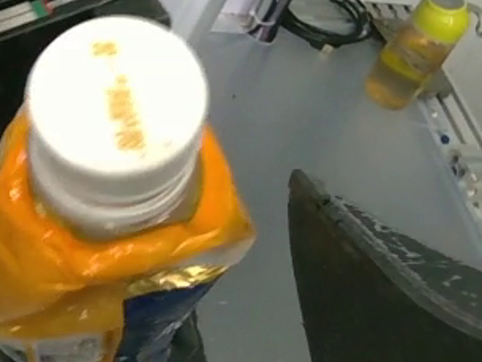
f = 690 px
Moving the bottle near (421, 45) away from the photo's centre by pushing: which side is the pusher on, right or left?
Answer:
left
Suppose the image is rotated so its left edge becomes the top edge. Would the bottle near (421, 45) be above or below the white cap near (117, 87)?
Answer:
below
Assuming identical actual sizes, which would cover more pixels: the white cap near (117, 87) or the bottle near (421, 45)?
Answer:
the white cap
